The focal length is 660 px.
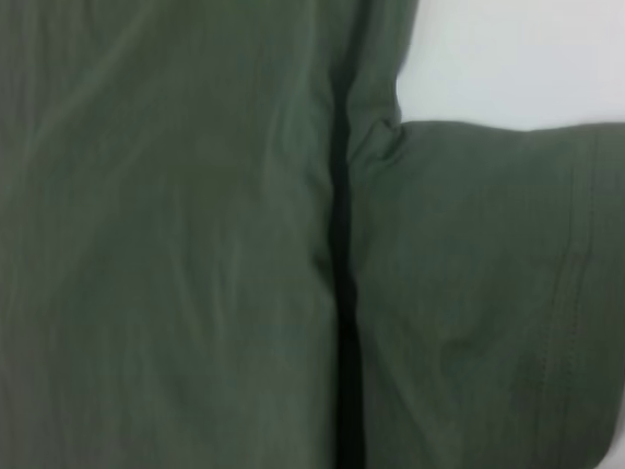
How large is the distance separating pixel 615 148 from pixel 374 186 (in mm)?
78

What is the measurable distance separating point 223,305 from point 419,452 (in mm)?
96

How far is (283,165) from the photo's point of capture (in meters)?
0.255

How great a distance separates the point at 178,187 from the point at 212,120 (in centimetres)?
3.3

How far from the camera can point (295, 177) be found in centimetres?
25.0

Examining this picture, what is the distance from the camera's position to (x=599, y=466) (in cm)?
18.6

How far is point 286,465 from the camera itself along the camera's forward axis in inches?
9.34

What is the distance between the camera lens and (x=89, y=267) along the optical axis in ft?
1.043

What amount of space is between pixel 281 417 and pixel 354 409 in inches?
1.18

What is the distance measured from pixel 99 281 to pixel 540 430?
0.207m

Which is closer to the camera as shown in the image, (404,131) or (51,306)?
(404,131)

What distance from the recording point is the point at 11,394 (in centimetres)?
34.0

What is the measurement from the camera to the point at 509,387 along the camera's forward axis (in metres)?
0.200

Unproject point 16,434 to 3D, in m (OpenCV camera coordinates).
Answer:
(-0.147, 0.100, 0.333)

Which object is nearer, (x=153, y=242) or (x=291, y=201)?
(x=291, y=201)

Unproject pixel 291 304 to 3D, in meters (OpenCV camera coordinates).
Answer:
(-0.008, 0.026, 0.243)

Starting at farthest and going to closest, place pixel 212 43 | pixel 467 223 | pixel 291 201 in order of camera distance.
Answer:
pixel 212 43 > pixel 291 201 > pixel 467 223

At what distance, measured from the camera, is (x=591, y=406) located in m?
0.188

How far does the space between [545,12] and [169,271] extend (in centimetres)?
17.7

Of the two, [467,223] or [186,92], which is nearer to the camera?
[467,223]

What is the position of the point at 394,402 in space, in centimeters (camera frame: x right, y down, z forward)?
(2.7, 5.6, 22.1)

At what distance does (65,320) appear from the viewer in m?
0.323

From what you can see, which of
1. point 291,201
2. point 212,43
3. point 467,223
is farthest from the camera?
point 212,43
